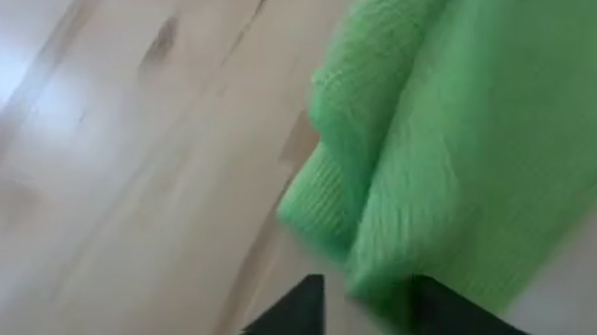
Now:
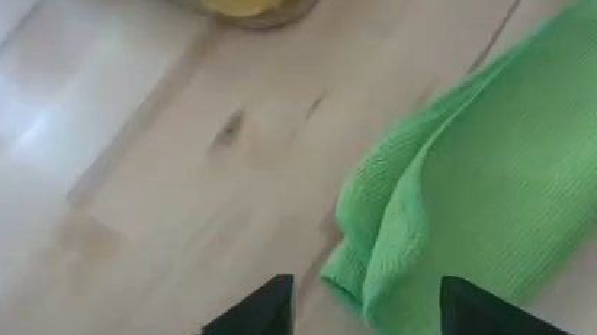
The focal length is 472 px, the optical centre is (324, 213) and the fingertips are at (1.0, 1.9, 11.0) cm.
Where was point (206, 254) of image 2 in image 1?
[144, 201]
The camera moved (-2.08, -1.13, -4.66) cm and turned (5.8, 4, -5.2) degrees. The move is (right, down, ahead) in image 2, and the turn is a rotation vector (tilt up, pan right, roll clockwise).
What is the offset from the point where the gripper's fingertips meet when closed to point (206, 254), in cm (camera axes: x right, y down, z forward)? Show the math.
In image 1: (144, 201)
Lens distortion: small
With the camera's turn undone = (144, 201) rotated by (-5.8, -4, 5.2) degrees = (105, 231)
Parallax in x = 105 - 206 = -101 px
Pixels from centre = 105 - 324 = -219 px
Depth = (focal length × move right - pixels from centre × move ahead) / parallax = (472 × (-2.08) - (-219) × (-4.66)) / (-101) = (-981.76 - 1020.54) / (-101) = -2002.3 / (-101) = 19.8 cm
Right of the camera = (x - centre x) × depth / focal length = (206 - 324) × 19.8 / 472 = -5.0 cm
Down from the camera = (y - centre y) × depth / focal length = (254 - 213) × 19.8 / 472 = 1.7 cm
From the fingertips = (right, down, depth) - fingertips = (-5.0, 1.7, 19.8) - (1.0, 1.9, 11.0) = (-6.0, -0.2, 8.8) cm
Would closing now pinch that exact spot? no
